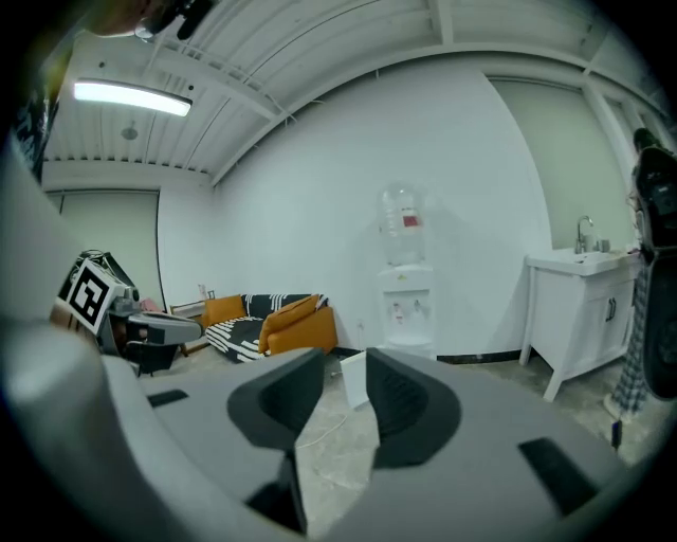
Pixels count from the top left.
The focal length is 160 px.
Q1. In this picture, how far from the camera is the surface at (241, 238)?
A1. Somewhere near 6.9 ft.

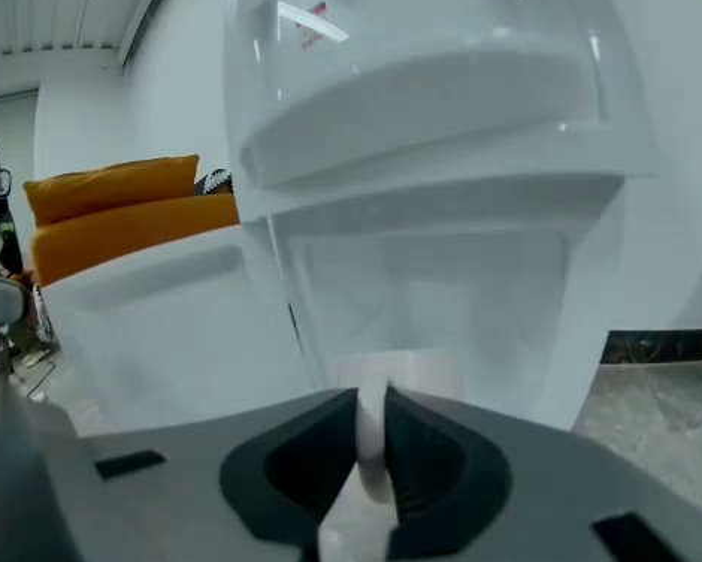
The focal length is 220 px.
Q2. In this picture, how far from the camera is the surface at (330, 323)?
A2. Somewhere near 0.8 ft.

